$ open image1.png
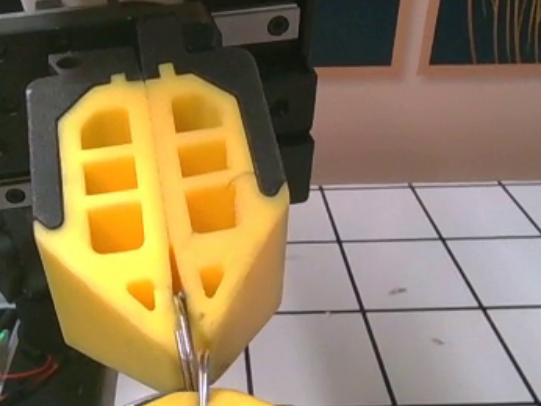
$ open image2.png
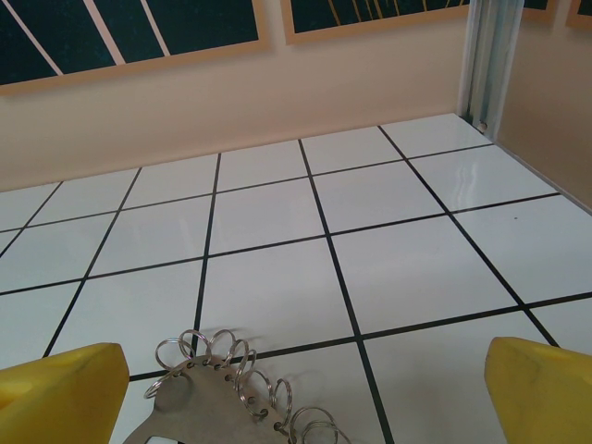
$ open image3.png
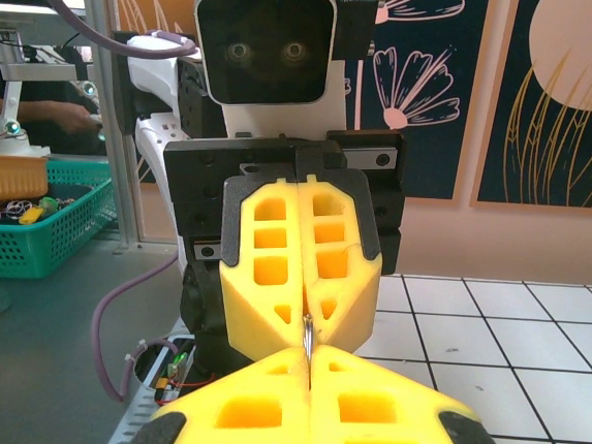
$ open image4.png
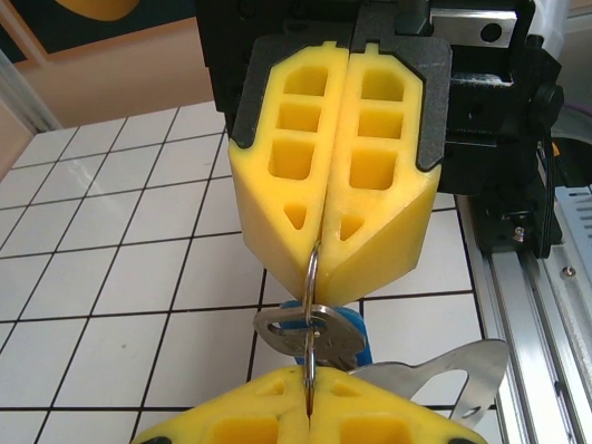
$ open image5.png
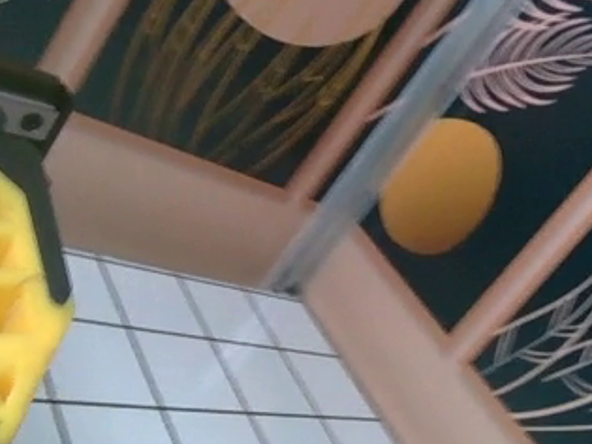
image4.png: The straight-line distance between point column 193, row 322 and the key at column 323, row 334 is 366 millimetres.
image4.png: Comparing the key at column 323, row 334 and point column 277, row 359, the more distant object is point column 277, row 359.
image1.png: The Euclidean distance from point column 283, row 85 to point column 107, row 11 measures 52 millimetres.
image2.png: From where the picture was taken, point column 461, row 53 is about 457 millimetres away.
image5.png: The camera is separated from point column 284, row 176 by 939 millimetres.
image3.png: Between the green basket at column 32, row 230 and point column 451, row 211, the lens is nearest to the green basket at column 32, row 230.
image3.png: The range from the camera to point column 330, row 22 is 125 millimetres.
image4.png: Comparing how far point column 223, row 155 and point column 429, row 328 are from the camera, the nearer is point column 429, row 328.
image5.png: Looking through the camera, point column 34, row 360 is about 136 millimetres away.
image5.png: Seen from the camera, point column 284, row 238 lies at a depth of 1012 millimetres.
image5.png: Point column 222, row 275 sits 991 millimetres from the camera.
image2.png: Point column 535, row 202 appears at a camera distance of 291 millimetres.
